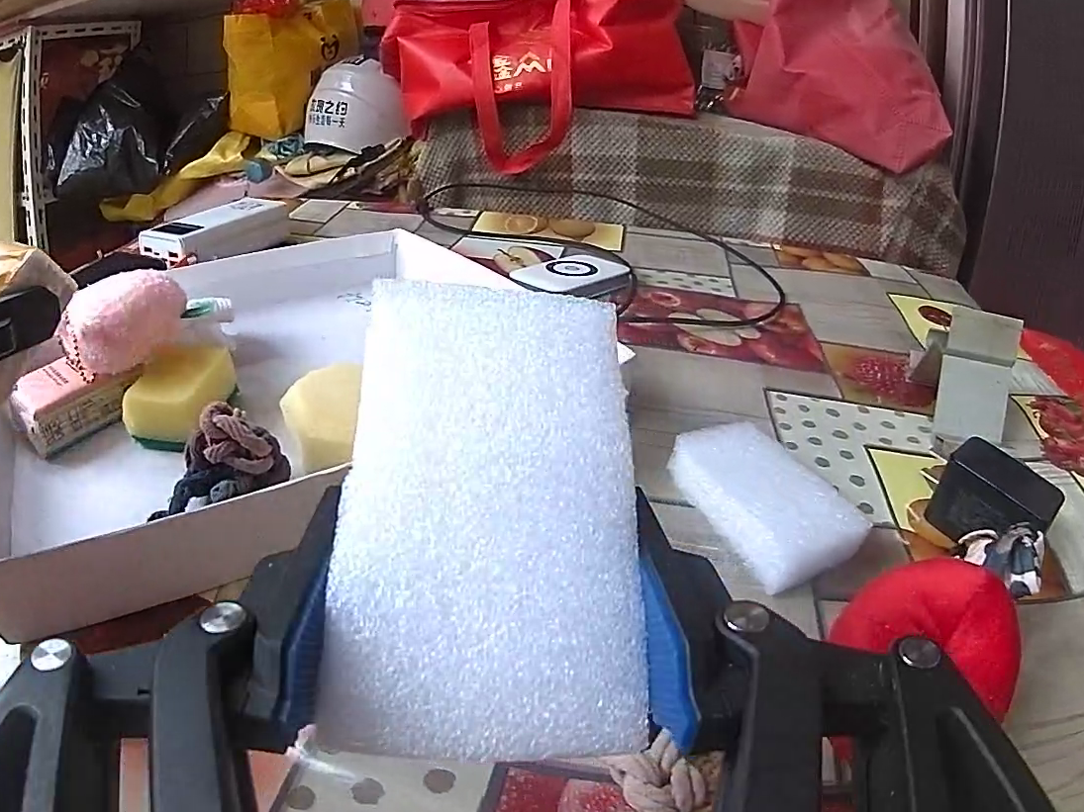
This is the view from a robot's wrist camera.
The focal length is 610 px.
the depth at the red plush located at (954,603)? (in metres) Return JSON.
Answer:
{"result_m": 0.119}
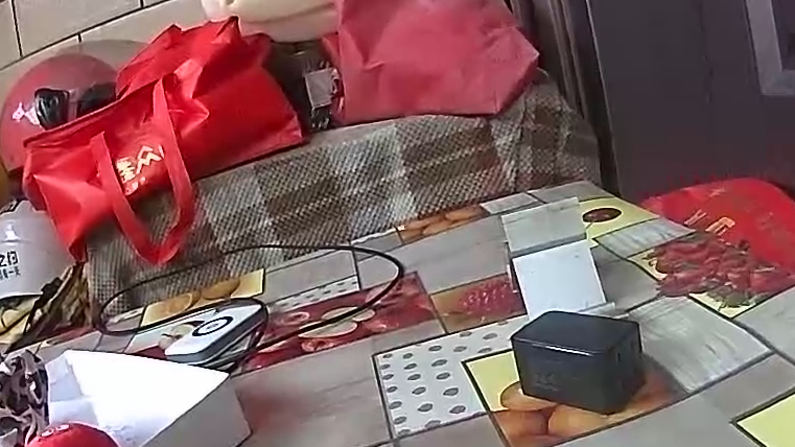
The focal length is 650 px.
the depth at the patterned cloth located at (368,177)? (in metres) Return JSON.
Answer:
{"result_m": 0.815}
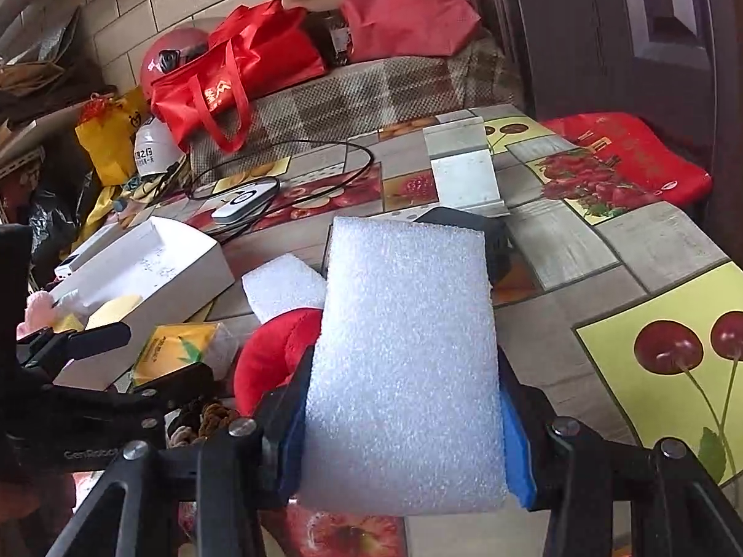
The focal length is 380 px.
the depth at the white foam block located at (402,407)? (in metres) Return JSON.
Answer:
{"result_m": 0.092}
